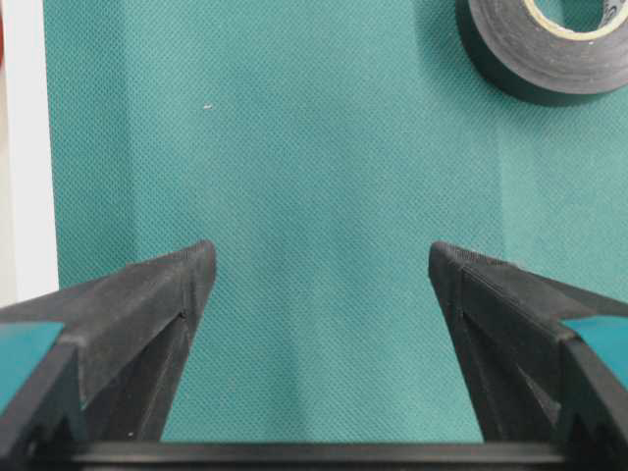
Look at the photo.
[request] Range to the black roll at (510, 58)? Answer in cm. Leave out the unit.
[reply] 19.1
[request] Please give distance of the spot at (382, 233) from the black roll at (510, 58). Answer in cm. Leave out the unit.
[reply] 6.7
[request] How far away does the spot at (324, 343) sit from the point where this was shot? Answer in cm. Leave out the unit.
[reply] 20.6
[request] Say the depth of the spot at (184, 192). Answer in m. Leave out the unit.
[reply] 0.208
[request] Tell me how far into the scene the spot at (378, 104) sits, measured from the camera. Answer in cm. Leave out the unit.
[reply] 20.9
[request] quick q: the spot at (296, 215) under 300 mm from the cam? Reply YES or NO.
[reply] YES
